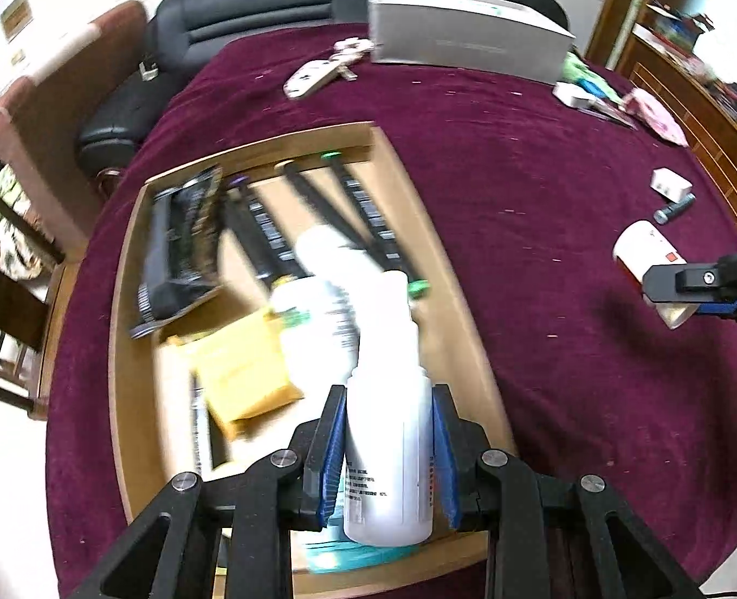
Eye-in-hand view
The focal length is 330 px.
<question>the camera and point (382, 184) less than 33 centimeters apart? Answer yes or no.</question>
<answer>Yes.</answer>
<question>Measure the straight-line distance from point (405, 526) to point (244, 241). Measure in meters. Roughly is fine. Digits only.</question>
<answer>0.20</answer>
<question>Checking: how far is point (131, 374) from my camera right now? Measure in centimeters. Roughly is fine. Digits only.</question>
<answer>17</answer>
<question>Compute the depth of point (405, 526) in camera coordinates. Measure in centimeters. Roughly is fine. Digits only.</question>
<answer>9</answer>
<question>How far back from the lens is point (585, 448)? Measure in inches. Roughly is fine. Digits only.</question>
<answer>7</answer>
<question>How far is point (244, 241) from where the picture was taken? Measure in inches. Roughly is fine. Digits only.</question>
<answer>9</answer>
